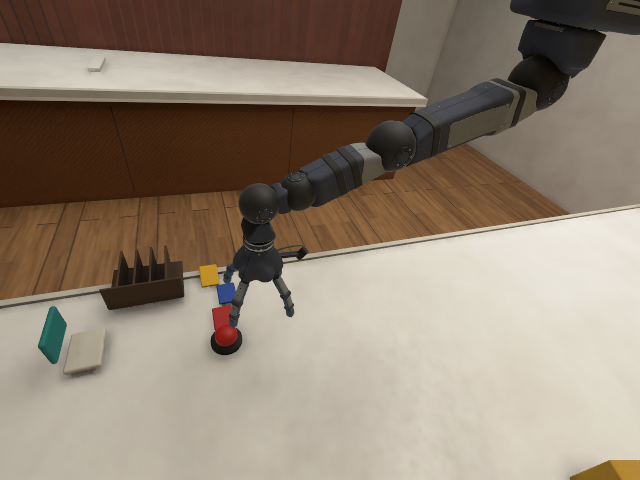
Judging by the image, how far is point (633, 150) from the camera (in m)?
2.883

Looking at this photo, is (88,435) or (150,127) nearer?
(88,435)

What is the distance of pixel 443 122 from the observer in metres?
0.571

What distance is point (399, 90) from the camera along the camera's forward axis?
3.009 metres

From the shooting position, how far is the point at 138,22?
8.868ft

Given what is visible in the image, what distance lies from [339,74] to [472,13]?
254.2 centimetres

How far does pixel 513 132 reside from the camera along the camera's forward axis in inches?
154.68

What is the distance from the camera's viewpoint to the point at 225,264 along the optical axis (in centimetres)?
222.8

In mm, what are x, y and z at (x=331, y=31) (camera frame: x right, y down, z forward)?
(117, -2125, 3251)

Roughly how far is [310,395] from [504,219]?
3.124m

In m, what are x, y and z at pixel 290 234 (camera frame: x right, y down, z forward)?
(-0.237, -0.044, 2.565)

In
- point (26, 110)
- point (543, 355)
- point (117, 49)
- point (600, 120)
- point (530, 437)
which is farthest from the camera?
point (600, 120)

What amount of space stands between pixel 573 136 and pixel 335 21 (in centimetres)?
272.5

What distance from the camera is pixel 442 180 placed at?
3635mm

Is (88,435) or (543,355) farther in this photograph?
(543,355)

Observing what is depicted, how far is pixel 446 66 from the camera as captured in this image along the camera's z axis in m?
4.785

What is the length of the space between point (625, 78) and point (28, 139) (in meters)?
4.825

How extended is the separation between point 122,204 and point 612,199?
4.442 meters

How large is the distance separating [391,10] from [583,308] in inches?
136.09

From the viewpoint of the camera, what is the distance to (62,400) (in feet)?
2.131

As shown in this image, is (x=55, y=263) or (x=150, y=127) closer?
(x=55, y=263)

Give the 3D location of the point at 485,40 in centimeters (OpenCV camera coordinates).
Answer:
(214.0, -258.0, 412.5)

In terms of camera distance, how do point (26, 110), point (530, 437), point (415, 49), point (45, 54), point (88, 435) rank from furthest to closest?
1. point (415, 49)
2. point (45, 54)
3. point (26, 110)
4. point (530, 437)
5. point (88, 435)
